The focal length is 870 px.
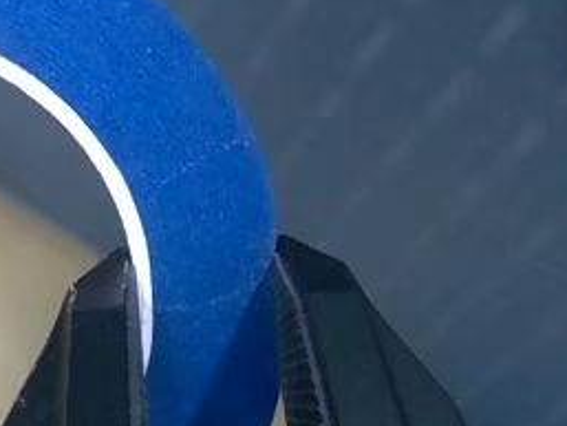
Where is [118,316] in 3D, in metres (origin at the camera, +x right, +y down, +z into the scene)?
(-0.021, 0.013, 0.108)

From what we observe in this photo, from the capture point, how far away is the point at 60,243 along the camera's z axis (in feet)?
1.129

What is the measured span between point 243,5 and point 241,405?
202 mm

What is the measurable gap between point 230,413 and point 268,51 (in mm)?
204

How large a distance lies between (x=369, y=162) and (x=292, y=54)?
5.0cm

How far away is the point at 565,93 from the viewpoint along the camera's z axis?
291mm

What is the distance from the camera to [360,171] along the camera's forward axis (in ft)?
1.079

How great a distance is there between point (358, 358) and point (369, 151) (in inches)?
8.93

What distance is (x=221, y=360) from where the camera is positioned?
0.399ft

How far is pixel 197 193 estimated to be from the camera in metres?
0.120

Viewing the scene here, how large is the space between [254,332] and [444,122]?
20.1cm

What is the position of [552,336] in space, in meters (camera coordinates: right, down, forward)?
(0.102, 0.048, 0.351)

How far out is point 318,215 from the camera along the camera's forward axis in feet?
1.134

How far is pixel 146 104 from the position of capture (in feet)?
0.384

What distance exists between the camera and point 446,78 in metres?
0.298

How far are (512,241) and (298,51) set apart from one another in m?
0.105

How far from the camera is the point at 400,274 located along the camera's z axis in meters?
0.353

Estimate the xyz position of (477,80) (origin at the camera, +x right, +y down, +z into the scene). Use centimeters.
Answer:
(6.2, -4.3, 29.6)
